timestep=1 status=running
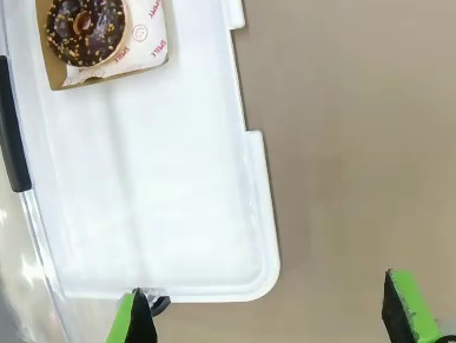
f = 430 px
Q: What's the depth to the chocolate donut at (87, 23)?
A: That's 40.0 cm.
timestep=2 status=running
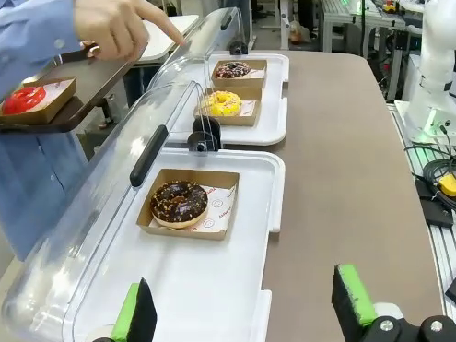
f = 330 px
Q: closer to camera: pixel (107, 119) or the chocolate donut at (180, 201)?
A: The chocolate donut at (180, 201) is the nearer one.
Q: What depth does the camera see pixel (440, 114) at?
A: The camera is 84.1 cm from pixel (440, 114).
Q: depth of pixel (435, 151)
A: It's about 83.8 cm away.
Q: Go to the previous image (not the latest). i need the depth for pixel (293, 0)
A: That's 38.8 cm.
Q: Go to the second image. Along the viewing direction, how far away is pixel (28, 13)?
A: 30.0 cm from the camera.
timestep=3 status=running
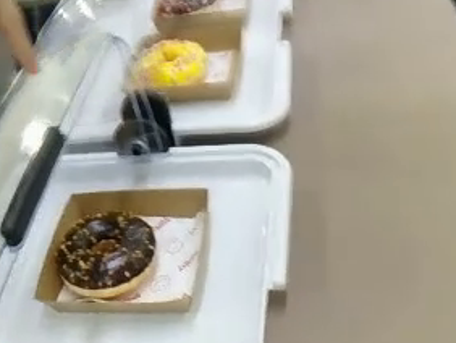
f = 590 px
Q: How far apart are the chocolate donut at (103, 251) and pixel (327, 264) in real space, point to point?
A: Around 19.9 cm, point to point.
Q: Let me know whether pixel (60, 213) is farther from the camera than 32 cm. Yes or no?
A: Yes.
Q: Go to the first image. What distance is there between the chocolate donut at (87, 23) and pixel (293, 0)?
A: They're about 20.7 cm apart.
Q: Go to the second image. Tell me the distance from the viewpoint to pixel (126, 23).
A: It's about 33.1 cm away.
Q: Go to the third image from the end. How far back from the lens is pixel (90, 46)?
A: Approximately 40.5 cm.
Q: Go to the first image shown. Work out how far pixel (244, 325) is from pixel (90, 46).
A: Around 35.7 cm.
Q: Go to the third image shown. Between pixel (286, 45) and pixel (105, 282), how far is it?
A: About 40.5 cm.
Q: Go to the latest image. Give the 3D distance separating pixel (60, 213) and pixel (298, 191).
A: Roughly 24.4 cm.
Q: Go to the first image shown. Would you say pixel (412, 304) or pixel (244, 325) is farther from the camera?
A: Pixel (244, 325) is deeper.
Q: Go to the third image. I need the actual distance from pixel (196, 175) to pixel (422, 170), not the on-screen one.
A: Around 23.4 cm.
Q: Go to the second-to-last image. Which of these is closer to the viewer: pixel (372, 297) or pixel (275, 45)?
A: Pixel (372, 297) is the nearer one.
